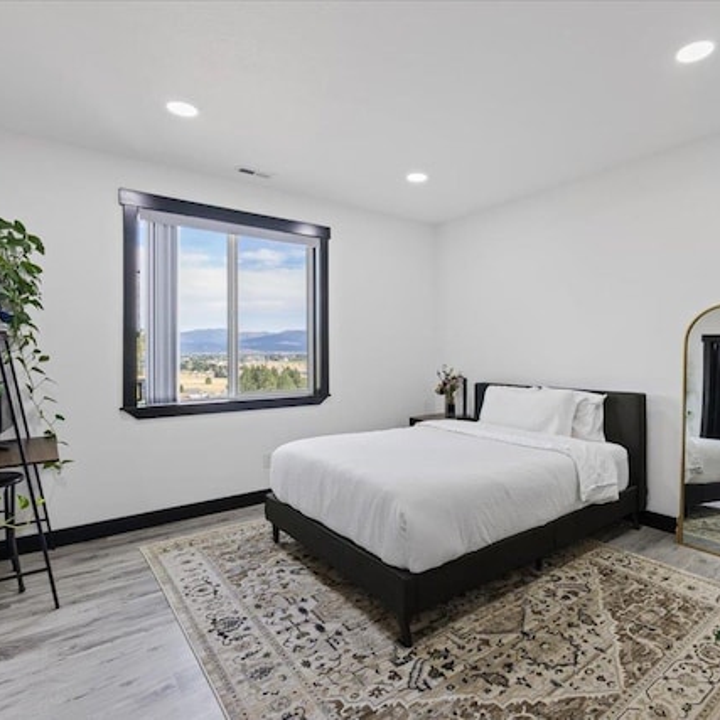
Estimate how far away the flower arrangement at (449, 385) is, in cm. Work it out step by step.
Edge pixels: (454, 368), (441, 396)
True span ≈ 31.5 cm
Span in pixels = √((454 - 441)² + (396 - 368)²) = 31 px
Focal length ≈ 480 px
Distance = focal length · true span / span in pixels = 480 · 31.5 / 31 = 487.7 cm
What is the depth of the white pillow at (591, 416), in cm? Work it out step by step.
Edge pixels: (589, 392), (589, 441)
True span ≈ 36.9 cm
Span in pixels = 441 - 392 = 49 px
Distance = focal length · true span / span in pixels = 480 · 36.9 / 49 = 361.5 cm
